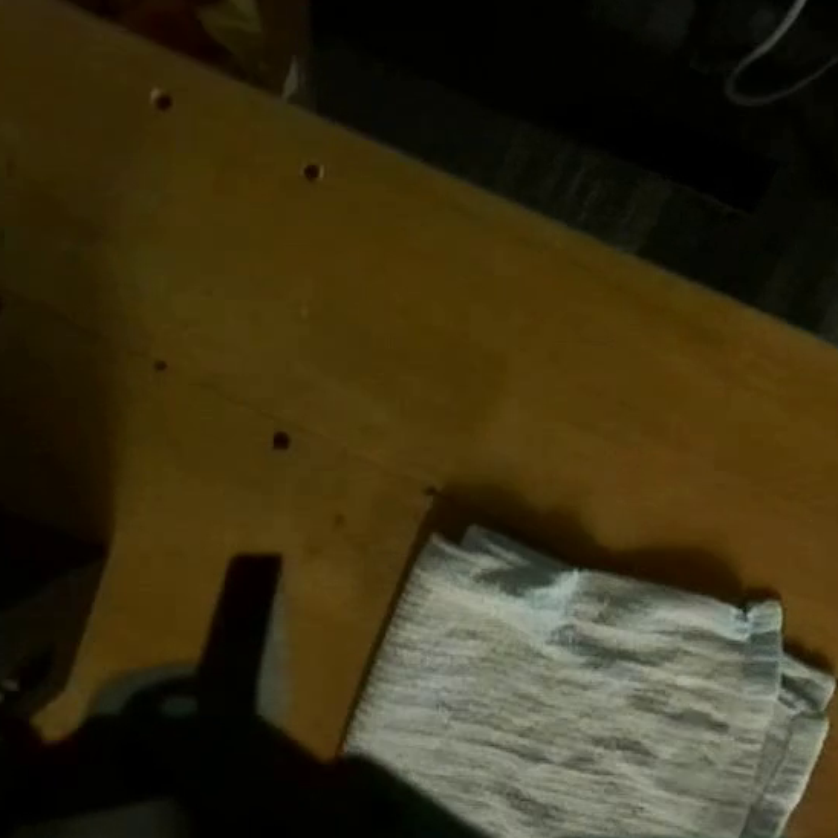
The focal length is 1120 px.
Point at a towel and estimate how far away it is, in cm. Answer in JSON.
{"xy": [592, 704], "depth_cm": 53.8}
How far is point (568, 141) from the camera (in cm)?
138.7
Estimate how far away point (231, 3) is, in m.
1.45
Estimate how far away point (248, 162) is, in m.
0.53
